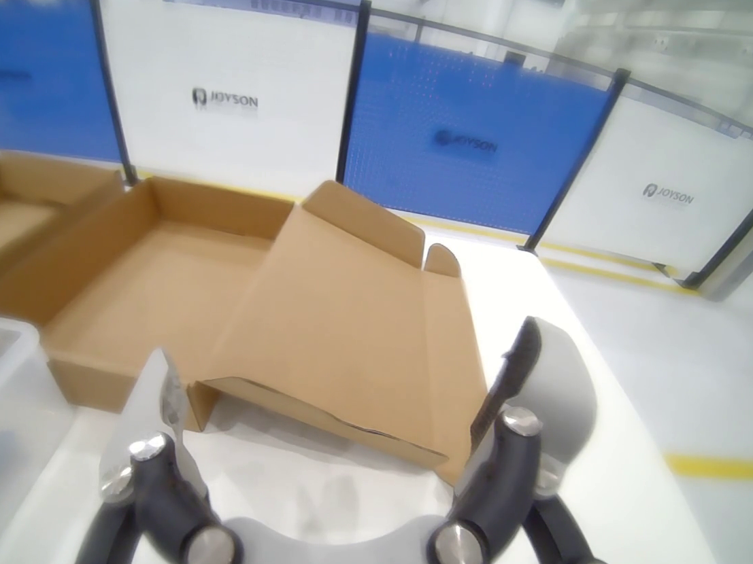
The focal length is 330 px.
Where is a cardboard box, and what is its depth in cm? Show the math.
Pixel: (311, 310)
Opposite edges: (29, 256), (477, 349)
Size in pixels = √((477 - 29)² + (349 - 256)²) = 458 px
Physical size ≈ 48.8 cm
Distance = focal length · physical size / size in pixels = 330 · 48.8 / 458 = 35.2 cm
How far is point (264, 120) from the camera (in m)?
2.043
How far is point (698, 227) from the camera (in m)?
2.408
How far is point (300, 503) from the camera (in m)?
0.248
